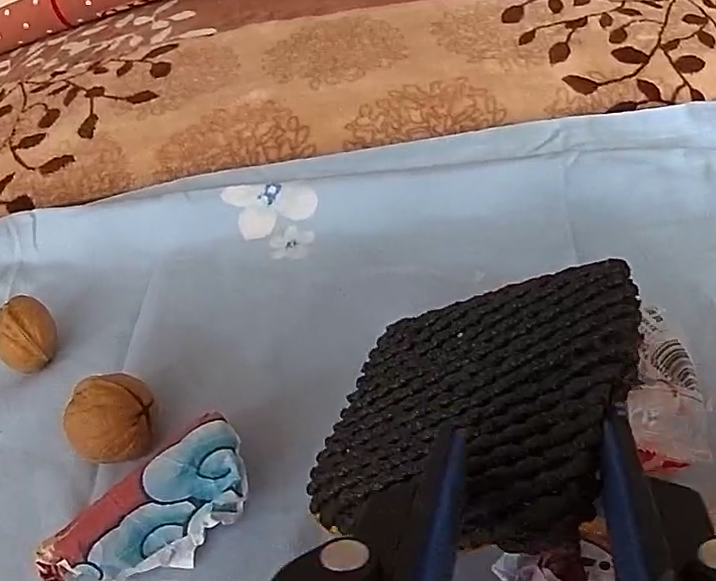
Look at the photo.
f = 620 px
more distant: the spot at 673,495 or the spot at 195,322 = spot at 195,322
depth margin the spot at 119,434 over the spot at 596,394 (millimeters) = 82
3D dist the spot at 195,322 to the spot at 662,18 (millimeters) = 393
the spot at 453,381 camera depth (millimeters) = 146
